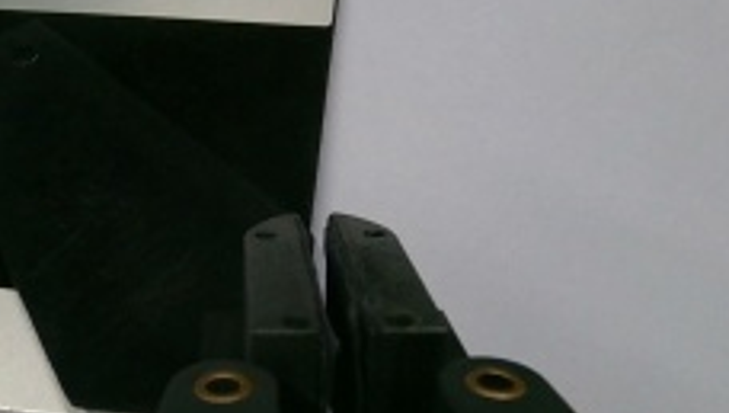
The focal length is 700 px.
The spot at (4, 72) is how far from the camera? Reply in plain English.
That's 0.199 metres.
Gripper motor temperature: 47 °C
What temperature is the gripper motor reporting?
47 °C
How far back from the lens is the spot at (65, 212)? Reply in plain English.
0.171 metres, roughly.
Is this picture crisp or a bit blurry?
It's a bit blurry, with little fine detail showing.
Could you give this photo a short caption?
Black gripper over dark and pale surfaces
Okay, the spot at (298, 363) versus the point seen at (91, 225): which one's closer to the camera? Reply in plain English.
The spot at (298, 363) sits closer.
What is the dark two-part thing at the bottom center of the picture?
It looks like the pair of jaws of the robot's gripper.
